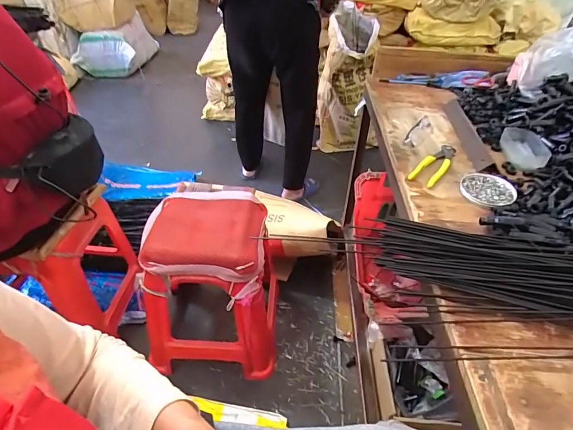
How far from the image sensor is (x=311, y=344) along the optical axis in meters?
1.225

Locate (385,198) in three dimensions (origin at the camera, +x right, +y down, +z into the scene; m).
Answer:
(0.299, -0.049, 1.108)

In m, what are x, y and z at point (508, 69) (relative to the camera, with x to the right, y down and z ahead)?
(0.594, -0.390, 0.987)

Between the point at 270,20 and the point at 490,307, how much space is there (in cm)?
130.5

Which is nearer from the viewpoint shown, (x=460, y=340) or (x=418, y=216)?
(x=460, y=340)

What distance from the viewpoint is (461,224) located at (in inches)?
23.13

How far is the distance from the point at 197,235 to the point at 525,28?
1.837 meters

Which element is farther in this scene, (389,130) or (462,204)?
(389,130)

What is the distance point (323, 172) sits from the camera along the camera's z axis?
189.2 centimetres

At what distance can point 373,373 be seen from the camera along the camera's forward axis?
3.251ft

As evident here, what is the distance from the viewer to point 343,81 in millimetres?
1842

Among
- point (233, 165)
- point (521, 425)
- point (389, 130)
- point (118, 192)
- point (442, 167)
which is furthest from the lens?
point (233, 165)

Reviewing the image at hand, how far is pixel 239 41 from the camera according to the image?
1.453 meters

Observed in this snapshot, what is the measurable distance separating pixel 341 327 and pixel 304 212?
427mm

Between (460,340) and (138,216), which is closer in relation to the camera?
(460,340)

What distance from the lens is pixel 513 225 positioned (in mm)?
556

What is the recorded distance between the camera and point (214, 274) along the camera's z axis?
0.904 m

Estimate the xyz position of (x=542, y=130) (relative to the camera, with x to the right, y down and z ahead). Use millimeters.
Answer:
(533, -176, 767)

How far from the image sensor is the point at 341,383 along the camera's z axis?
1.126 metres

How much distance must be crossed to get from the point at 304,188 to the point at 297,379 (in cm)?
94.8

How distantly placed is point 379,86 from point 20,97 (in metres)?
0.849

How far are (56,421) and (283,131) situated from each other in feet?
5.777

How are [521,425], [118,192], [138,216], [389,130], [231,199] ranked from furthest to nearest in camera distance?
[118,192], [138,216], [231,199], [389,130], [521,425]
